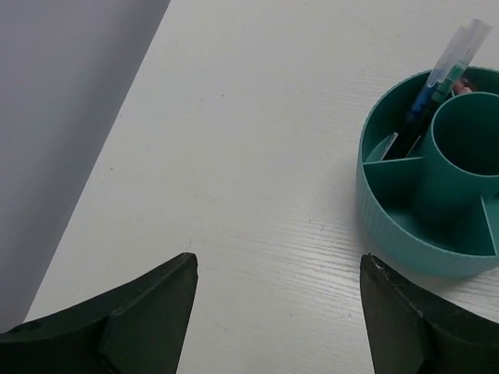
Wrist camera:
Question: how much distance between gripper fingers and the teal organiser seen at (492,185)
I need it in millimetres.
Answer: 154 millimetres

